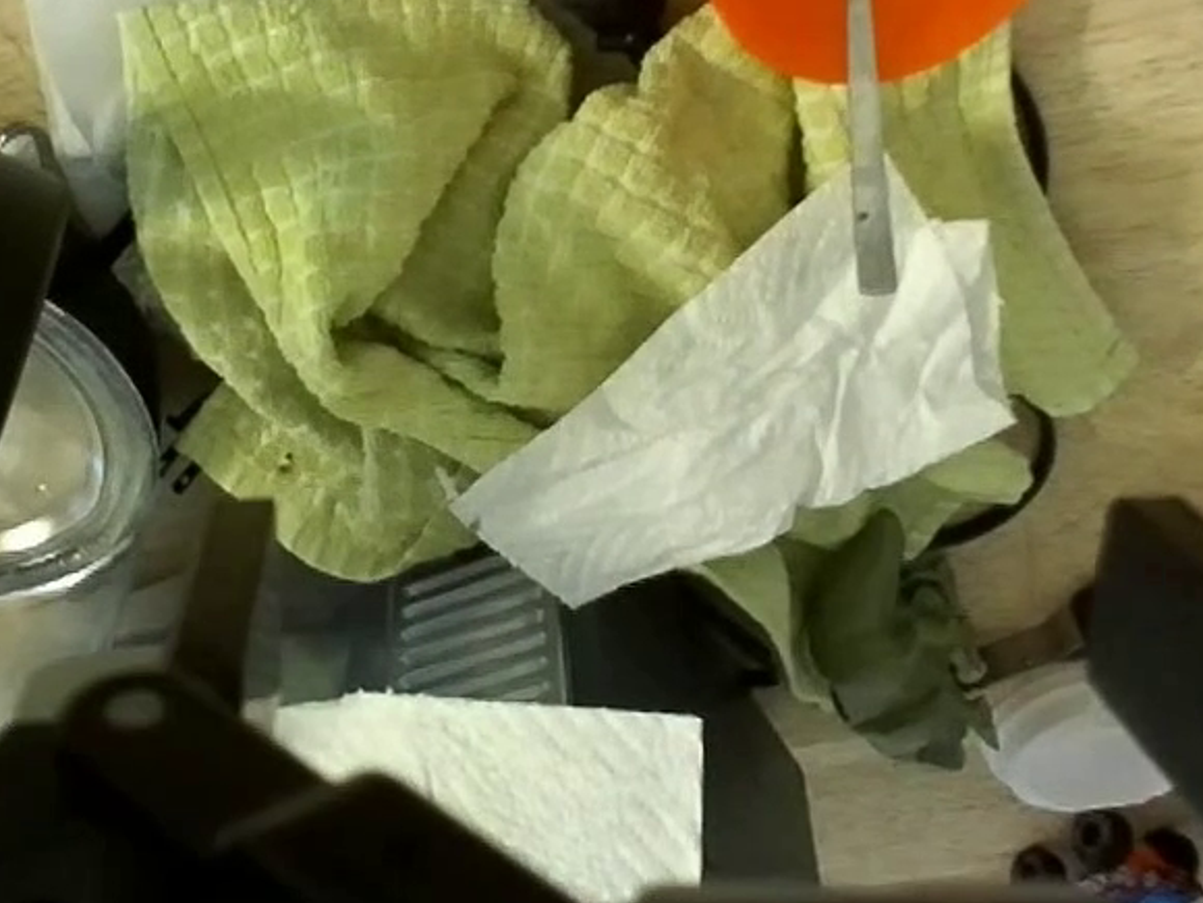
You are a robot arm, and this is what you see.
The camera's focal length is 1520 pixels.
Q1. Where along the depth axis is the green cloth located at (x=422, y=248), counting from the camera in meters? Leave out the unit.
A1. 0.436

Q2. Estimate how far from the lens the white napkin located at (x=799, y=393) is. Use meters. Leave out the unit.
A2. 0.430

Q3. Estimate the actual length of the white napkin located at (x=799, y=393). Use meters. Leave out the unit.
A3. 0.157

